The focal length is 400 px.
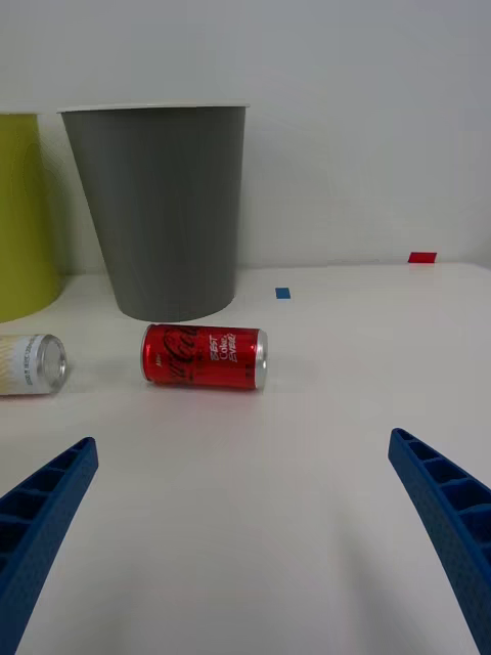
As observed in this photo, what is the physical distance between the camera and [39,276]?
50.6 centimetres

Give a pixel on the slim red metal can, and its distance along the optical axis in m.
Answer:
[204, 357], 0.335 m

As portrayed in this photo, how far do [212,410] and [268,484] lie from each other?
8.8 cm

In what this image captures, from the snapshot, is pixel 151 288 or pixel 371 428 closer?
pixel 371 428

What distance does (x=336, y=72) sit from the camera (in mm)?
508

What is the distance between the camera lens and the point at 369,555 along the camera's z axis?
0.223 m

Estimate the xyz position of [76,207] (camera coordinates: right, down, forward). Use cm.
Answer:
(-24.2, -17.5, 57.6)

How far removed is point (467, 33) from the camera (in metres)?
0.493

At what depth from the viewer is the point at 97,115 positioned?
0.357m

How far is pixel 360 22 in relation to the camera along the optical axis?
0.482m

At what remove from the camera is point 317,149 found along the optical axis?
1.829ft

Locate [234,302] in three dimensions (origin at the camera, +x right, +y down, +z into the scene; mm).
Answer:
(-12, -34, 528)

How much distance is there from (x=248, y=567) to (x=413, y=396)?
0.681 ft

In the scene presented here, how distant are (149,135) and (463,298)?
433 millimetres

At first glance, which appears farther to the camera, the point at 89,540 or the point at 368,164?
the point at 368,164

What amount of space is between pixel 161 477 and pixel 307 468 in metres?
0.101

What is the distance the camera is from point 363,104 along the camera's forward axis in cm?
53.0

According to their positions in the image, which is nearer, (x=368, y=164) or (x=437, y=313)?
(x=437, y=313)
